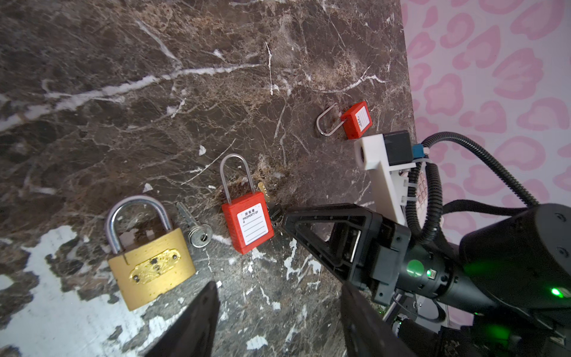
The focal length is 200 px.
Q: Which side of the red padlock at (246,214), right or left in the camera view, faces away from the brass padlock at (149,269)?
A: right
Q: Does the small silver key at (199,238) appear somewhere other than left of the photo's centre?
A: no
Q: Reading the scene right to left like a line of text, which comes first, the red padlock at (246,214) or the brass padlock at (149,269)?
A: the red padlock
